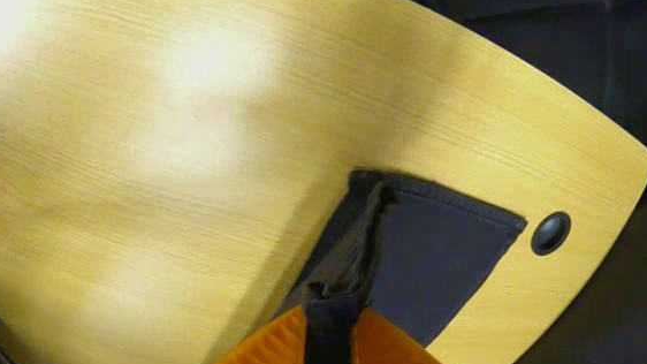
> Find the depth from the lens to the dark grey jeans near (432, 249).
About 29.5 centimeters from the camera.
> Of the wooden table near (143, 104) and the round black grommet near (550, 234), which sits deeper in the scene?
The round black grommet lies farther out.
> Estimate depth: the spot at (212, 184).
About 26.5 centimeters.
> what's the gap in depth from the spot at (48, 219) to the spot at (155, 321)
Estimated 4.9 centimeters.
